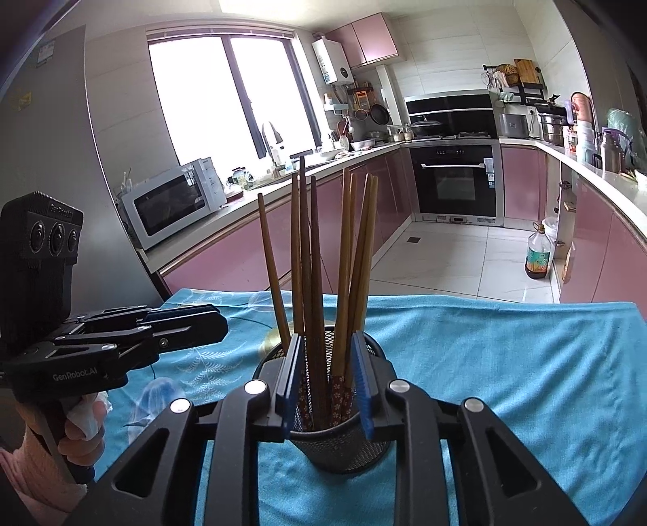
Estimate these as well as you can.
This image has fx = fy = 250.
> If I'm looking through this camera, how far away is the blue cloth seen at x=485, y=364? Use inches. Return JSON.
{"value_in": 8.0}
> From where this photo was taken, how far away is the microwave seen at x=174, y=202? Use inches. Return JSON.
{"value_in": 33.1}
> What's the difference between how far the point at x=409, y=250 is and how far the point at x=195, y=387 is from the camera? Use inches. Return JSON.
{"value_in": 63.6}
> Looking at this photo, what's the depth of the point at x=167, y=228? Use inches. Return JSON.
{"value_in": 33.5}
